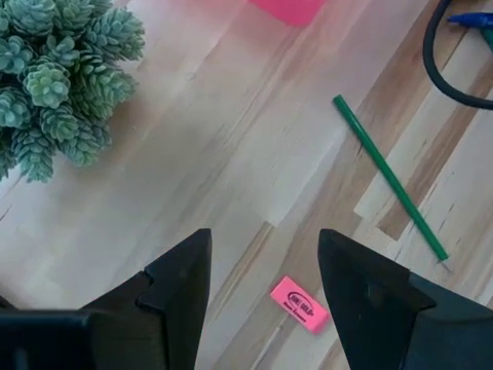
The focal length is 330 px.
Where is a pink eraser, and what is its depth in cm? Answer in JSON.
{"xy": [299, 302], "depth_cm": 26.6}
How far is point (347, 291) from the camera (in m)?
0.086
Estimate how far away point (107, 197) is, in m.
0.278
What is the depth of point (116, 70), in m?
0.193
